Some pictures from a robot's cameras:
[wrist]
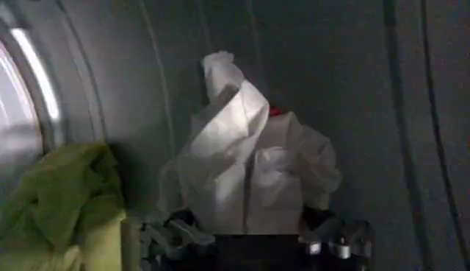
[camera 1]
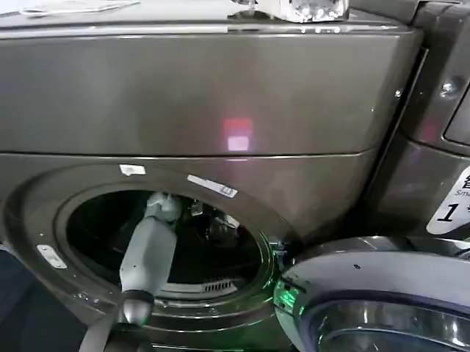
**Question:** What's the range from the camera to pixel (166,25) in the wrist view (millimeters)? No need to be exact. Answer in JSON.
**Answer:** {"value_mm": 164}

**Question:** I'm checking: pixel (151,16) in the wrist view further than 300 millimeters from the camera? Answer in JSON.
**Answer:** {"value": false}

